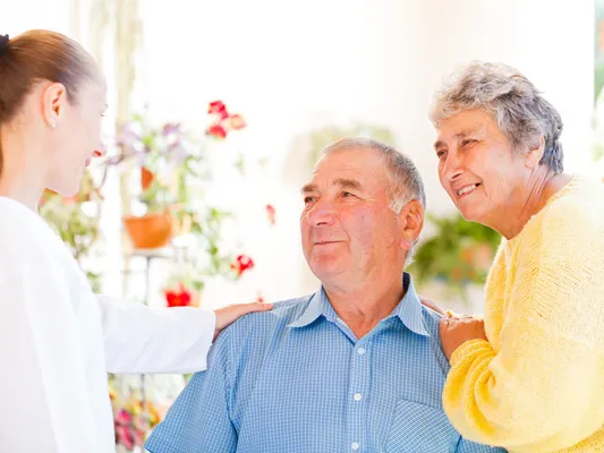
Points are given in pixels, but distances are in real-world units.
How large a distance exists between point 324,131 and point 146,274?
1347mm

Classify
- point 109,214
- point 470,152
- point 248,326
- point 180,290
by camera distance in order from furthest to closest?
point 109,214
point 180,290
point 248,326
point 470,152

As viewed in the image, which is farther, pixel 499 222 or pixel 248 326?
pixel 248 326

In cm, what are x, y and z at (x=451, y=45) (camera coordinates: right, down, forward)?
(78, -95, 455)

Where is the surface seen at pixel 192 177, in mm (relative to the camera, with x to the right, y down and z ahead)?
(-414, -186, 3258)

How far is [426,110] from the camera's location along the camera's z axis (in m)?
4.59

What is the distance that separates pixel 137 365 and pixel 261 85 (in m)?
2.72

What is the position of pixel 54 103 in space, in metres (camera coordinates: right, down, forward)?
(-0.41, -0.21, 1.44)

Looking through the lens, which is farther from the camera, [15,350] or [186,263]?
[186,263]

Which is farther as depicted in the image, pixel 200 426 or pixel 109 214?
pixel 109 214

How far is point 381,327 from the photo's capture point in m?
1.93

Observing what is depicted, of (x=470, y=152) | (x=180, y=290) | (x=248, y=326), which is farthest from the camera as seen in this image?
(x=180, y=290)

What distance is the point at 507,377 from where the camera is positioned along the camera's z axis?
53.9 inches

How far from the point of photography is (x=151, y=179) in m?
3.17

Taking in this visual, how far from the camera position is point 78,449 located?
4.43 ft

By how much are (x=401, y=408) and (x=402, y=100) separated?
116 inches

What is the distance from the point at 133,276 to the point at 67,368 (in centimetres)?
274

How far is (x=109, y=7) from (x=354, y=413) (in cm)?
276

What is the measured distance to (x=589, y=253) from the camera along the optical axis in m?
1.35

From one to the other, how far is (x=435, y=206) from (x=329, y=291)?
8.46ft

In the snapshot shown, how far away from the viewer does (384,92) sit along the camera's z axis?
15.0 feet

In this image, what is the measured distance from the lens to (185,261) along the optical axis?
3380 millimetres

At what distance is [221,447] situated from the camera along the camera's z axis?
1908 mm
